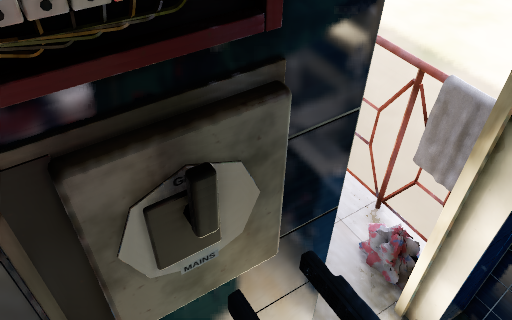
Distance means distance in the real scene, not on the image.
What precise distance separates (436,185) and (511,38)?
2842 millimetres

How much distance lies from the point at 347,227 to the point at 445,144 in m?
0.833

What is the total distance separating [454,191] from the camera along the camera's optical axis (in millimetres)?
1596

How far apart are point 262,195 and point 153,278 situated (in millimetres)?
156

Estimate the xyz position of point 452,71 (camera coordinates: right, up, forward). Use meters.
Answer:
(2.035, 0.917, 4.427)

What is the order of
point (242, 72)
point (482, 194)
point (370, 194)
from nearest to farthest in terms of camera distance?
point (242, 72) → point (482, 194) → point (370, 194)

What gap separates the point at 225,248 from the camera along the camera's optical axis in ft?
1.740

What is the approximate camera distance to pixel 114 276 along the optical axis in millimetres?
444

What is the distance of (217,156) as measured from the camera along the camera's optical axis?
0.420 metres

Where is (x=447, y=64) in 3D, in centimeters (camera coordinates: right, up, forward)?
(202.8, 101.1, 452.6)

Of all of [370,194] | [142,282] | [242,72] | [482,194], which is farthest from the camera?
[370,194]

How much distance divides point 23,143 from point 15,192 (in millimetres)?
45

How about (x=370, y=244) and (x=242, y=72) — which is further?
(x=370, y=244)

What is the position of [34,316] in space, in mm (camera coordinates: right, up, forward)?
(-238, -168, 459)

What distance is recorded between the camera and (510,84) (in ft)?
4.144

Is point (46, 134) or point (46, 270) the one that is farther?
point (46, 270)

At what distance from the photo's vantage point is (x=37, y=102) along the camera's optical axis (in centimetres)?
32.0

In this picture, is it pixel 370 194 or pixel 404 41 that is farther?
pixel 404 41

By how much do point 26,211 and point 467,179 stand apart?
59.09 inches

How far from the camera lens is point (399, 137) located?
7.654ft

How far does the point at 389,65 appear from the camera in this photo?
14.745ft

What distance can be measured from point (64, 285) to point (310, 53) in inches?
13.87

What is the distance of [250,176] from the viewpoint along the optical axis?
46.5cm
